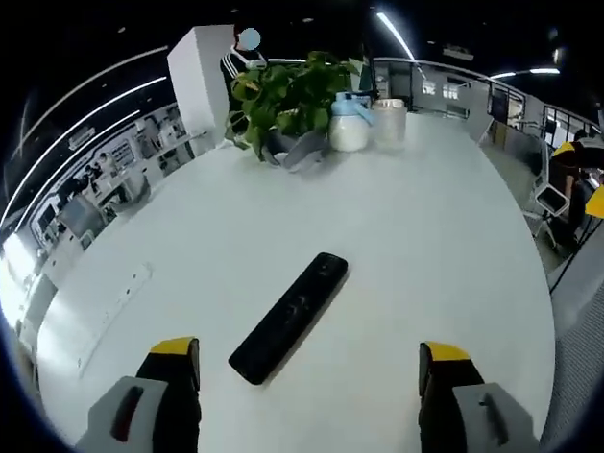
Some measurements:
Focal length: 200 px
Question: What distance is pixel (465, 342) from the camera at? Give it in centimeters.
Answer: around 12.3 cm

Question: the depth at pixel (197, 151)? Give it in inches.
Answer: around 86.2 in

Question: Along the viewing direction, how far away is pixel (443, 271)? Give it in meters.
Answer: around 0.190 m

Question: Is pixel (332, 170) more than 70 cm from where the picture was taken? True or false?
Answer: false

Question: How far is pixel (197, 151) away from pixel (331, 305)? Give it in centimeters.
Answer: around 262.6 cm

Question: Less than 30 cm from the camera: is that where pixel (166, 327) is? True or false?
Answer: true

